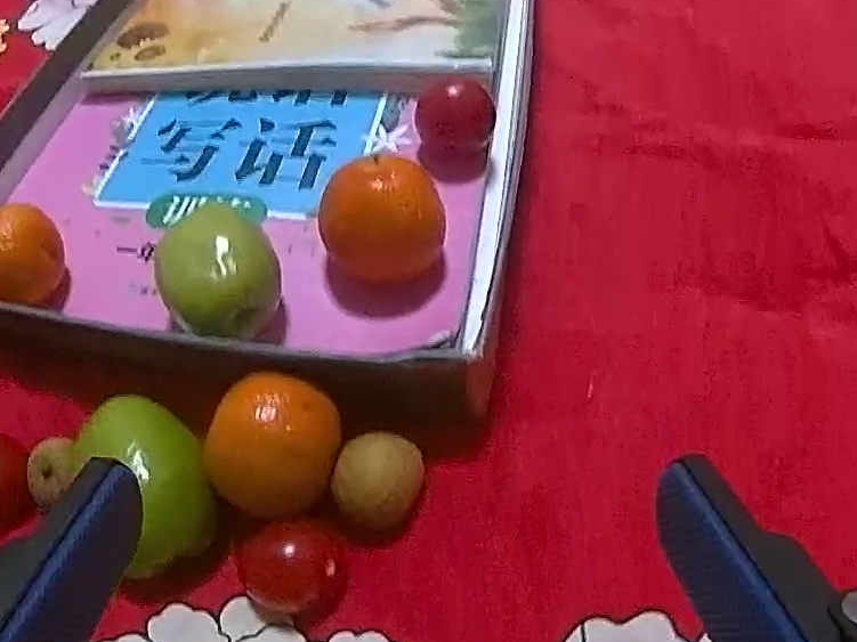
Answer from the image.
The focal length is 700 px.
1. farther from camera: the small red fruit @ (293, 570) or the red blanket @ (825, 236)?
The red blanket.
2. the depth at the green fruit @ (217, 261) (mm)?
Approximately 203 mm.
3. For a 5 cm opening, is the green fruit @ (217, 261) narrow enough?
Yes.
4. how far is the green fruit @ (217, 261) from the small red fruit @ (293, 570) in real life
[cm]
Approximately 9.2 cm.
